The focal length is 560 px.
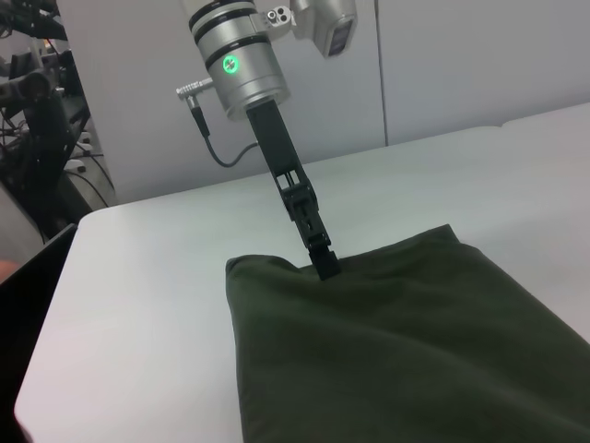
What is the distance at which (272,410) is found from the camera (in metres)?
0.35

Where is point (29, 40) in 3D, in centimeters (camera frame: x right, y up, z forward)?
(-74.1, 49.9, 154.0)

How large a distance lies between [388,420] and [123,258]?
0.38 meters

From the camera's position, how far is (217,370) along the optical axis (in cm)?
40.9

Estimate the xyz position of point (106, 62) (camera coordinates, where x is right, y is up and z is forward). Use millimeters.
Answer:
(-254, 210, 737)

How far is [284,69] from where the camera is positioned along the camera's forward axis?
0.78 meters

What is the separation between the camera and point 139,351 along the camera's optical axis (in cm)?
44.8

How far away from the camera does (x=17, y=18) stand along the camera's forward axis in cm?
140.8

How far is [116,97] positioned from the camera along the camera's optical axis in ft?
2.48

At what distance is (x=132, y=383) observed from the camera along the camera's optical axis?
412 millimetres

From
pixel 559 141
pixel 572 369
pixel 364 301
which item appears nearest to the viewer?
pixel 572 369

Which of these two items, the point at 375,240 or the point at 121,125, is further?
the point at 121,125

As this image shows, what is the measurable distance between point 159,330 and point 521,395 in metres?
0.28

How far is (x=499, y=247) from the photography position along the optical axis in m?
0.50

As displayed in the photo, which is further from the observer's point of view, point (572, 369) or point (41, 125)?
point (41, 125)

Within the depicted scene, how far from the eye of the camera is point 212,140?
800 mm

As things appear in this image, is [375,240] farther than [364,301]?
Yes

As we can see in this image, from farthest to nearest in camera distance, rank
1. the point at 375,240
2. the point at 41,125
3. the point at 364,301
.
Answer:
the point at 41,125, the point at 375,240, the point at 364,301

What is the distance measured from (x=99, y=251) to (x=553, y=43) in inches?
27.45

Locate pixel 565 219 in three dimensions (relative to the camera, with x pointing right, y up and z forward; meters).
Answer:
(0.248, 0.003, 0.528)

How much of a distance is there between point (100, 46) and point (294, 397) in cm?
56.6

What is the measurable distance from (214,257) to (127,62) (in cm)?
32.8

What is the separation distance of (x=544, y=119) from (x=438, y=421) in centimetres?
62.8
